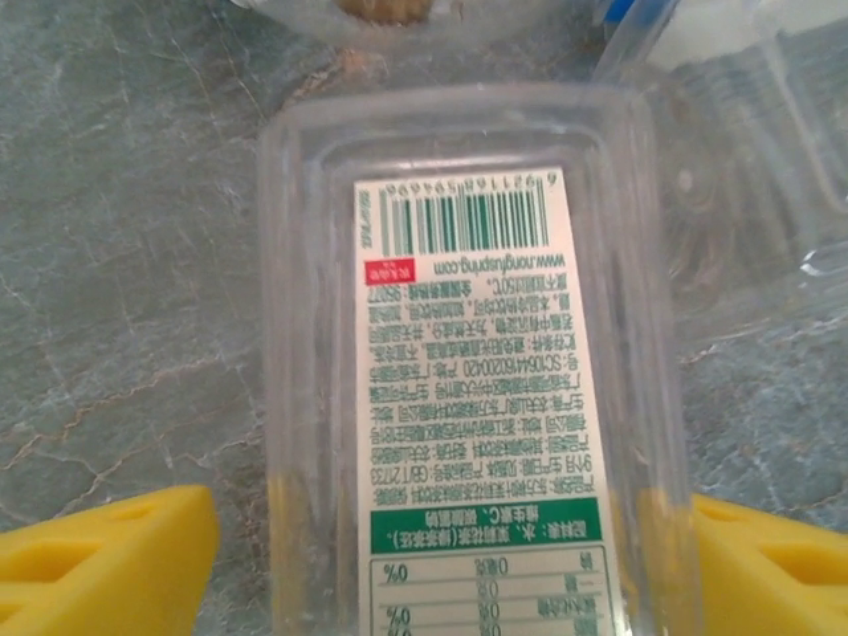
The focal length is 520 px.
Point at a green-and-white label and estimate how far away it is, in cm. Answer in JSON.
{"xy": [486, 522], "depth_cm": 6.0}
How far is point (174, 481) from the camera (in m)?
0.12
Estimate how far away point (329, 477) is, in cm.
6.5
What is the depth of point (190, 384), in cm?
12.3
